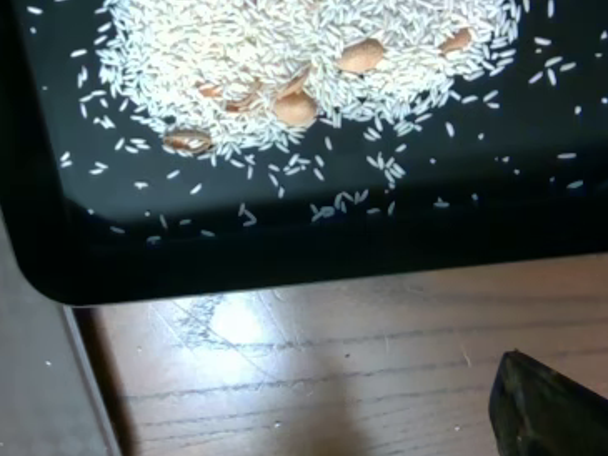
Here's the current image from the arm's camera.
[request] I'm trying to figure out how much farther back pixel (377,453) is than pixel (522,431). Any idea?
A. 11.3 centimeters
B. 6.1 centimeters
C. 3.2 centimeters
D. 21.0 centimeters
[reply] D
[request] I'm trying to figure out how much farther back pixel (197,440) is than pixel (85,87). Any idea?
A. 11.3 centimeters
B. 7.6 centimeters
[reply] B
[request] Next, the distance between pixel (155,125) and pixel (440,210).
A. 3.4 centimeters
B. 13.2 centimeters
C. 25.9 centimeters
D. 6.7 centimeters
[reply] B
